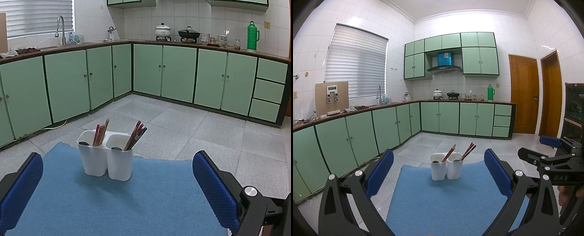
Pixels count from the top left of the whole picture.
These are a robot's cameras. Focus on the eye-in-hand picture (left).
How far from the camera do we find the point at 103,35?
2601 mm

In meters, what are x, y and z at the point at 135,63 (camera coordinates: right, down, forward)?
(-0.134, -0.758, 2.542)

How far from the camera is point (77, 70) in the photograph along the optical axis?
173.9 centimetres

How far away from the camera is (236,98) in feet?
6.527

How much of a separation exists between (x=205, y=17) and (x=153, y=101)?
1.407m

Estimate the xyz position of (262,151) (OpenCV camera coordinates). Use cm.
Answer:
(108.1, 32.8, 145.4)

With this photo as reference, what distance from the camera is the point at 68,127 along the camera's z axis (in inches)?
68.85

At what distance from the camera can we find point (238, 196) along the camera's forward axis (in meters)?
0.079

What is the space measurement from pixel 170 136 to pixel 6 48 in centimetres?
168.9

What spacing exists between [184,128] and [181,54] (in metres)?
0.916

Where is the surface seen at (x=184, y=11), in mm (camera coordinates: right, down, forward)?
(617, -1518, 2365)

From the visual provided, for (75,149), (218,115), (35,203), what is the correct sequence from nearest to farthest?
(35,203), (75,149), (218,115)

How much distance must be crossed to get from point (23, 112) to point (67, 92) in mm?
499

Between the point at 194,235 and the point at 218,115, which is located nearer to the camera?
the point at 194,235

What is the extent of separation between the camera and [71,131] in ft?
5.533

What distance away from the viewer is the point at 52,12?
1766 millimetres

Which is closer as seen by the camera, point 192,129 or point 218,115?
point 192,129

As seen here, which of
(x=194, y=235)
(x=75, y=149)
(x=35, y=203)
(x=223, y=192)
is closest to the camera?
(x=223, y=192)

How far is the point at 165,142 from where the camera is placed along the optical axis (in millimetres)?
1625

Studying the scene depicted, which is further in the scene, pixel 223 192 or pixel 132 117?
pixel 132 117

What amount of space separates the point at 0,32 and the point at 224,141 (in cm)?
223.1

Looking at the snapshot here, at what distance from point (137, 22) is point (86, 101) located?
1724 mm

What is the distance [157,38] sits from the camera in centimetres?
243.1
